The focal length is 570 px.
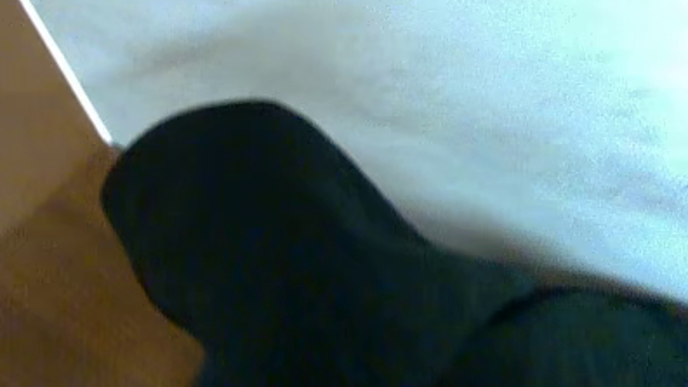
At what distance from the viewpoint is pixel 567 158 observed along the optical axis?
0.229 meters

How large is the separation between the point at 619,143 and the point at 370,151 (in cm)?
12.0

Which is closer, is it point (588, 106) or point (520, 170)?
point (588, 106)

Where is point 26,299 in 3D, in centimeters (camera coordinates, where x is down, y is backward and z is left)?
(7.6, -39.6, 22.7)

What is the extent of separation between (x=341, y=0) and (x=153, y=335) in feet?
0.818

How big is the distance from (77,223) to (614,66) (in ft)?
1.297

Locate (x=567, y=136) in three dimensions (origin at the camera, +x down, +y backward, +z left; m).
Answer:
(-0.022, -0.221, -0.087)

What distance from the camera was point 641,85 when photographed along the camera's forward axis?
19.0 cm

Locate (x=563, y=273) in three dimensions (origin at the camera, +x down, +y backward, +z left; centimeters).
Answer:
(4.0, -28.0, -10.9)

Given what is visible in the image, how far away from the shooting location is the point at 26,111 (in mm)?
417

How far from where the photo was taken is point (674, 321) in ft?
0.859

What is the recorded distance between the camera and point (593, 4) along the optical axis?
0.179 m

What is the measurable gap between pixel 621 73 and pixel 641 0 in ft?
0.087

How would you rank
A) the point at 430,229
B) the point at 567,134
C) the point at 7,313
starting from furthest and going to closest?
the point at 7,313 > the point at 430,229 > the point at 567,134

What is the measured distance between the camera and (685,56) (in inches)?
6.92

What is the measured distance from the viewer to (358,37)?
240 millimetres

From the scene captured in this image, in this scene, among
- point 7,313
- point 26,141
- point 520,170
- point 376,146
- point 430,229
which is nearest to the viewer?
point 520,170

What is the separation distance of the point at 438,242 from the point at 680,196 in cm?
13.0

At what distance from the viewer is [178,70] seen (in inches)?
12.99

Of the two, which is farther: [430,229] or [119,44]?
[119,44]

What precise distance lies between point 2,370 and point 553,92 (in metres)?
0.369

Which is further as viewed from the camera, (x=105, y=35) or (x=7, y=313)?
(x=7, y=313)

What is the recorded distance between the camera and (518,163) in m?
0.244
